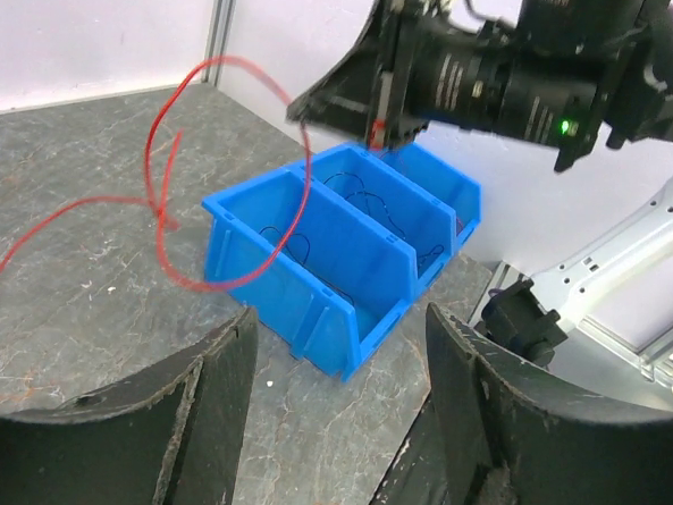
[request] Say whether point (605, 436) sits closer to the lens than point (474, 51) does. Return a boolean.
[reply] True
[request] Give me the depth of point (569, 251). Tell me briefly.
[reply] Point (569, 251) is at a depth of 0.767 m.
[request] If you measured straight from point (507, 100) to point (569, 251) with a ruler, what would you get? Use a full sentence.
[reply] The vector from point (507, 100) to point (569, 251) has a length of 0.601 m.
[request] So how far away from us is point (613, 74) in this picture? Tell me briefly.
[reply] From the lens, point (613, 74) is about 0.237 m away.
